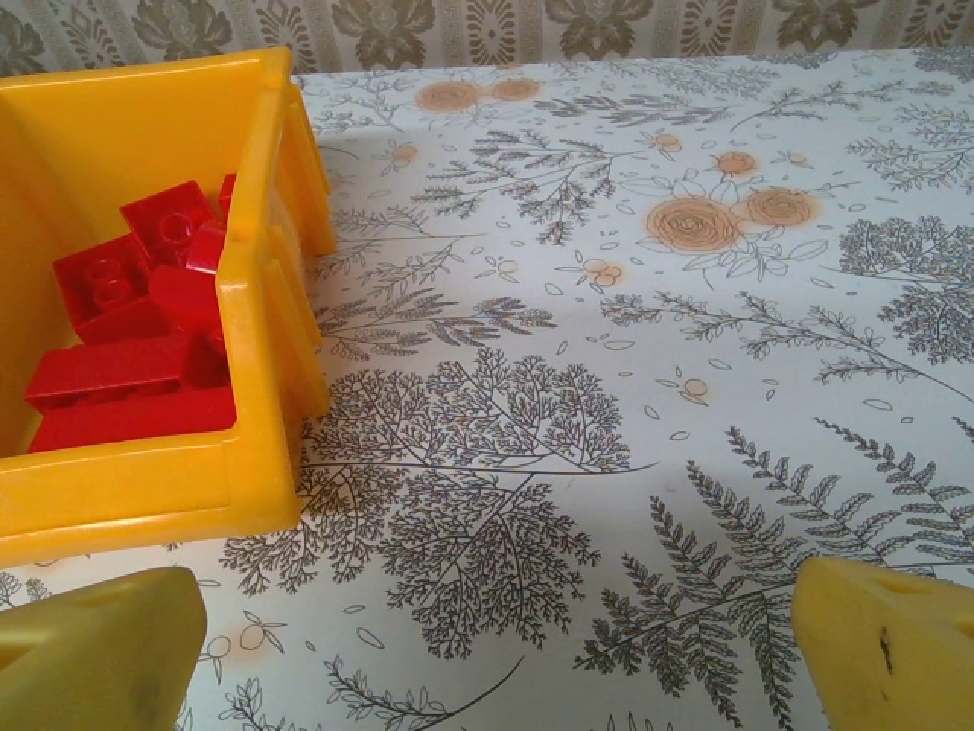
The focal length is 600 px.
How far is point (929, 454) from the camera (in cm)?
18.3
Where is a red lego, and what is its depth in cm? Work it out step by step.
Position in the image: (163, 220)
Edge pixels: (144, 240), (207, 201)
Size in pixels = sqrt((207 - 144)^2 + (240 - 201)^2) = 74 px
Actual size ≈ 3.0 cm
Distance = focal length * actual size / size in pixels = 600 * 3.0 / 74 = 24.3 cm
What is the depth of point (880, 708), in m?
0.075
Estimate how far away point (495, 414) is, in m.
0.205
